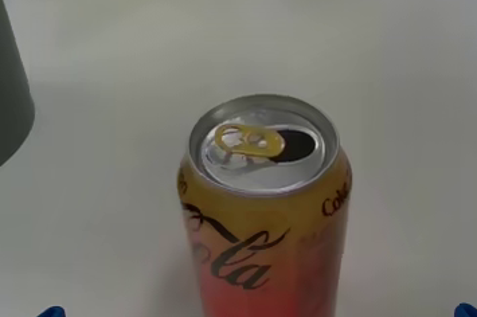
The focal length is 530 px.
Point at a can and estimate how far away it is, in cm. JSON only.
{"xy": [268, 249], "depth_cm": 18.5}
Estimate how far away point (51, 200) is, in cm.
34.1
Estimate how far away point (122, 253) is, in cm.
31.0
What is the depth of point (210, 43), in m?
0.474
